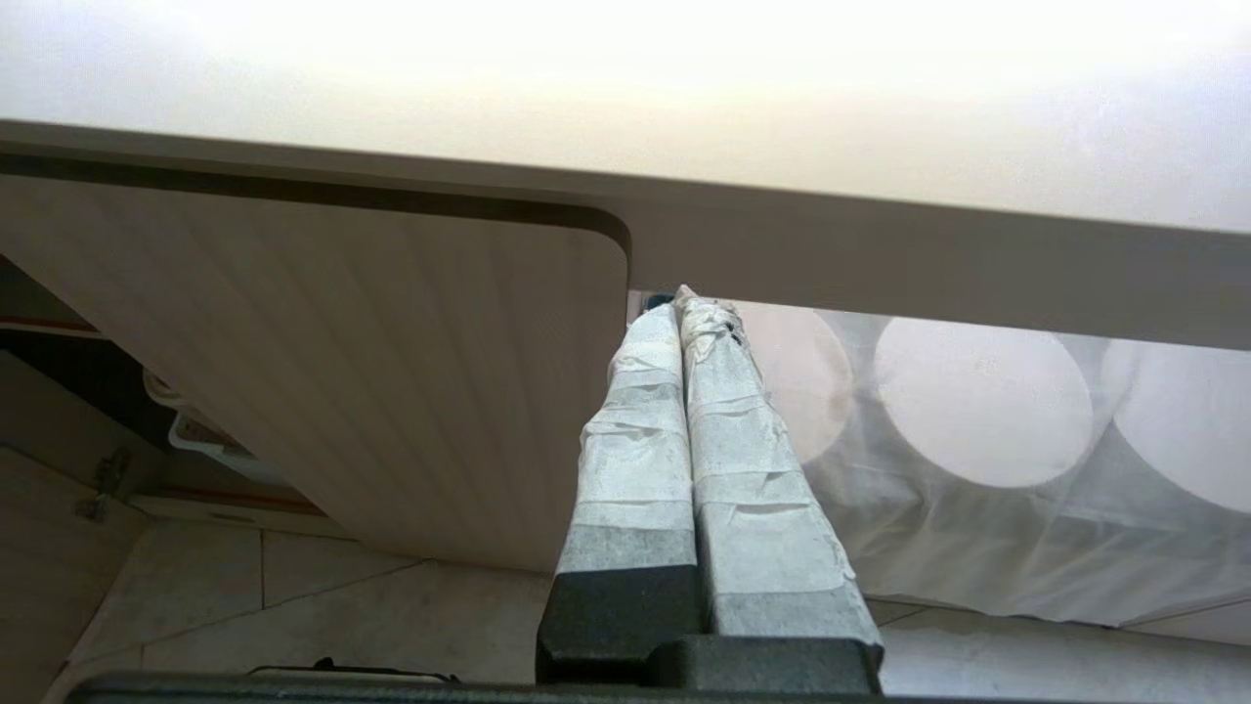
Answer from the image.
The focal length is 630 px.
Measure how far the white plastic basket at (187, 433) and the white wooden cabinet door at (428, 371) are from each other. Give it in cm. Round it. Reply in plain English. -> As the crow flies, the white plastic basket at (187, 433) to the white wooden cabinet door at (428, 371) is 67 cm.
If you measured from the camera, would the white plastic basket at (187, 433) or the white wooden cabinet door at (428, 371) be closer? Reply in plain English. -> Comparing the white plastic basket at (187, 433) with the white wooden cabinet door at (428, 371), the nearer to the camera is the white wooden cabinet door.
